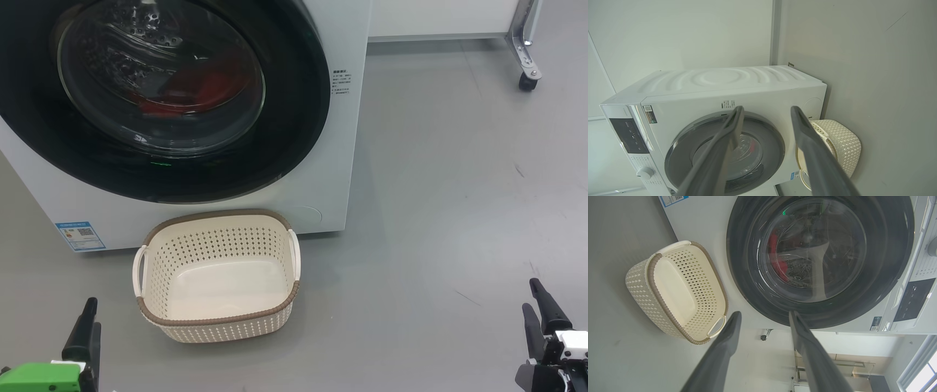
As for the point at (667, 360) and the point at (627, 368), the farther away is the point at (667, 360).
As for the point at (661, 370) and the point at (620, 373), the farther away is the point at (661, 370).
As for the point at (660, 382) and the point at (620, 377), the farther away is the point at (660, 382).
